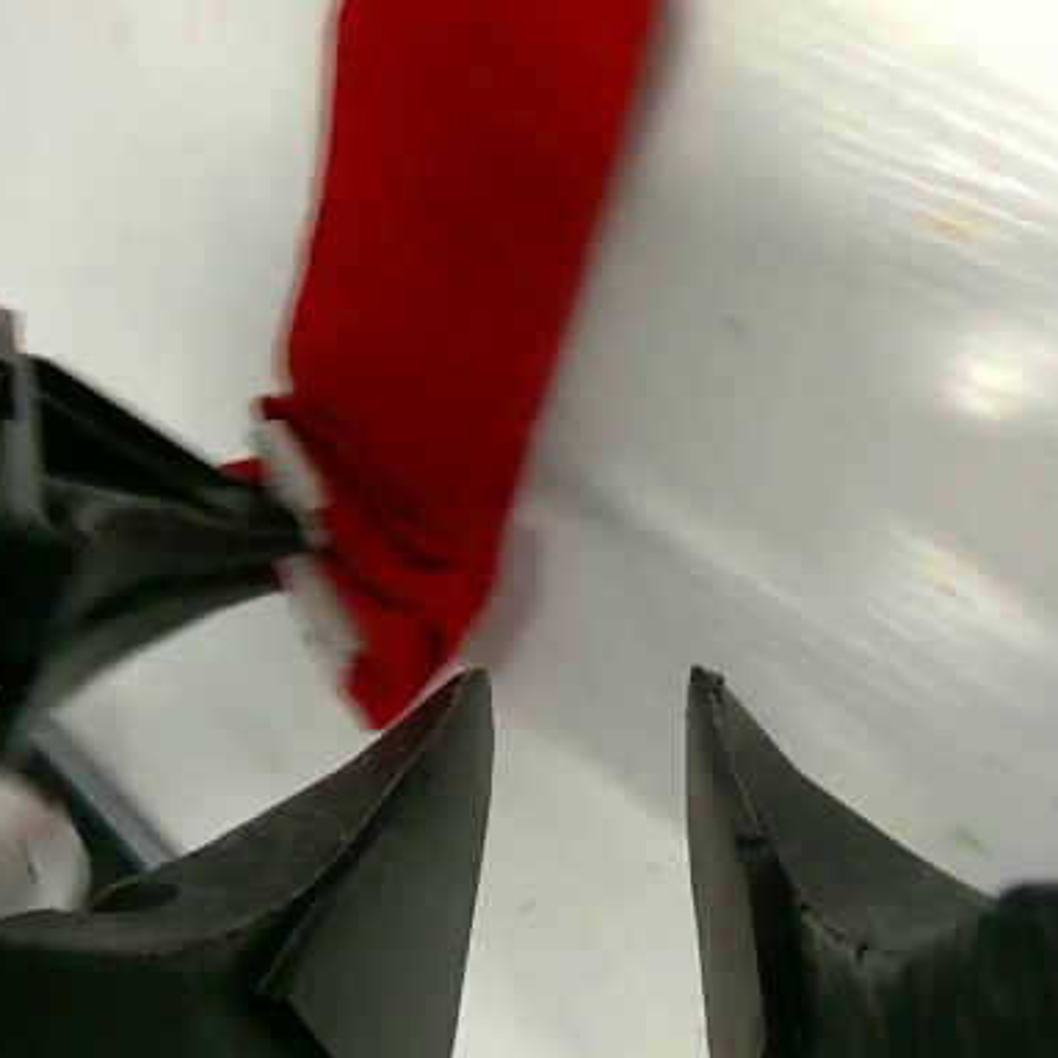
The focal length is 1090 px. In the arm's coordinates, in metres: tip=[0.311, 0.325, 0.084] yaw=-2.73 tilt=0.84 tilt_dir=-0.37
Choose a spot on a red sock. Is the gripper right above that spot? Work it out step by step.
Red sock: pixel (495, 29)
Where the gripper would land: (830, 577)
Gap right in the picture ≈ -0.071 m
Gap up in the picture ≈ 0.098 m
Picture right, in the arm's axes = (cos(yaw), sin(yaw)) = (cos(-2.73), sin(-2.73)) = (-0.916, -0.400)
Picture up, in the arm's axes = (-sin(yaw), cos(yaw)) = (0.400, -0.916)
Move = gap right × picture right + gap up × picture up = -0.071 × (-0.916, -0.400) + 0.098 × (0.400, -0.916) = (0.104, -0.061) m
New position = tip + move = (0.311, 0.325) + (0.104, -0.061) = (0.415, 0.264) m
Length of the move = √(0.104² + (-0.061)²) = 0.121 m
Lined up (within 0.02 m)? 0.121 ≥ 0.02, so no
